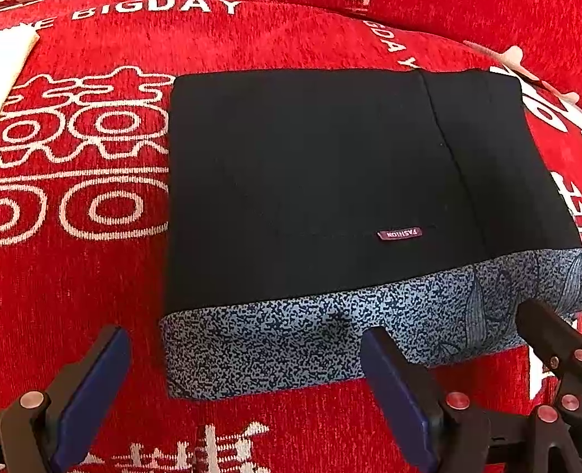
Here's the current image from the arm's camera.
**Where in the image can you see the folded black pants? Not visible? Then just say 'unknown'.**
325,170

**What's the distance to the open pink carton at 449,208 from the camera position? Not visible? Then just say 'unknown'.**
unknown

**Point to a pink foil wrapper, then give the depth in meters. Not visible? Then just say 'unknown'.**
unknown

